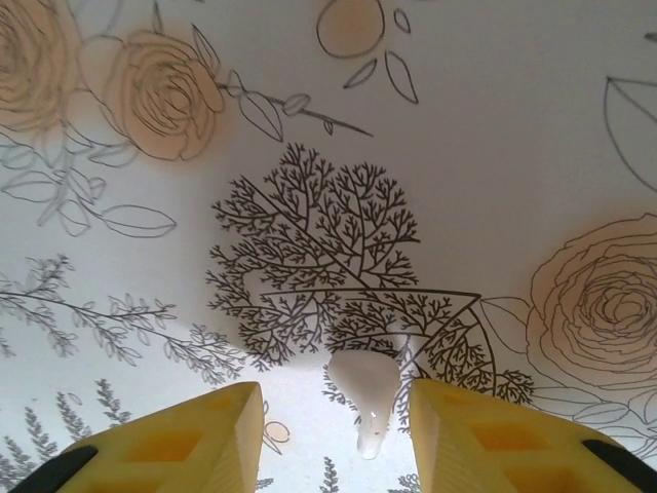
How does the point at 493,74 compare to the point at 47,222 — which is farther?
the point at 47,222

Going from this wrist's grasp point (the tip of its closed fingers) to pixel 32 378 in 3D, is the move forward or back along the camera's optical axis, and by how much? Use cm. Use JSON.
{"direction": "forward", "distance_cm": 3.5}

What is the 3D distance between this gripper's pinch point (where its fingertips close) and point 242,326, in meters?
0.030

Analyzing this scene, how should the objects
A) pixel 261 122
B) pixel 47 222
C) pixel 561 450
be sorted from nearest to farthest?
pixel 561 450, pixel 261 122, pixel 47 222

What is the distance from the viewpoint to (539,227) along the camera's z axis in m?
0.078

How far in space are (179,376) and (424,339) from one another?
70 millimetres

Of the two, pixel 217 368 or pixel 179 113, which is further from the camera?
pixel 217 368

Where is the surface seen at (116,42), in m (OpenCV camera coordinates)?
(-0.046, -0.043, 0.084)

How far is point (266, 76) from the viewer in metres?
0.080

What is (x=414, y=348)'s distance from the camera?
0.093m

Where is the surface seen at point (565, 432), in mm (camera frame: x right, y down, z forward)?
(38, 31, 65)

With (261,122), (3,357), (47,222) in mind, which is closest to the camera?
(261,122)

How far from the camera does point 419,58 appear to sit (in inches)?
2.87

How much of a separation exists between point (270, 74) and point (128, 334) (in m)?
0.081

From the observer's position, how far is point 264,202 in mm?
89

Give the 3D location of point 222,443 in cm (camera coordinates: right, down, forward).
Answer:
(-1.8, 3.2, 6.4)

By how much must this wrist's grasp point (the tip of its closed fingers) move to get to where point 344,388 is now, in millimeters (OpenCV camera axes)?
(2, 0, 6)

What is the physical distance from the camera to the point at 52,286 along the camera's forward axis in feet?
0.368

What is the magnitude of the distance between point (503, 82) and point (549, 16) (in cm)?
1.2

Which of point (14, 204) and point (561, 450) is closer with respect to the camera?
point (561, 450)

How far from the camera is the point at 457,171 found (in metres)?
0.078

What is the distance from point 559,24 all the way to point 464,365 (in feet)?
0.229

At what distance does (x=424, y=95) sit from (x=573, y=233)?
39 mm

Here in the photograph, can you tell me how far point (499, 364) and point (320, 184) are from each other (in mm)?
57

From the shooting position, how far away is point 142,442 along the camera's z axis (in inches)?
2.63

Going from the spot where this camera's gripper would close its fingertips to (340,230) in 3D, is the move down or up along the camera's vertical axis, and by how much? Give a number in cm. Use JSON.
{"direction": "up", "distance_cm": 3.9}

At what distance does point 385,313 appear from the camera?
3.62 inches
